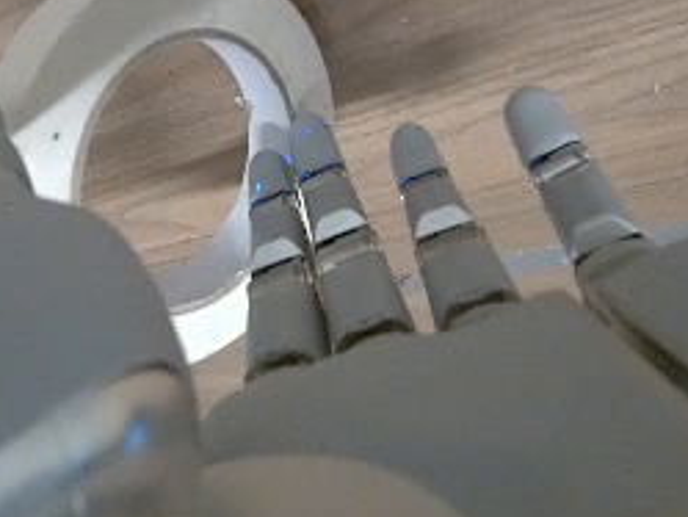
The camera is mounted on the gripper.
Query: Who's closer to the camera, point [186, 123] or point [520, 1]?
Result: point [520, 1]
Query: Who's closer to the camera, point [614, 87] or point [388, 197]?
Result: point [614, 87]
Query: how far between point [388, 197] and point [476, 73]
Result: approx. 0.074 meters
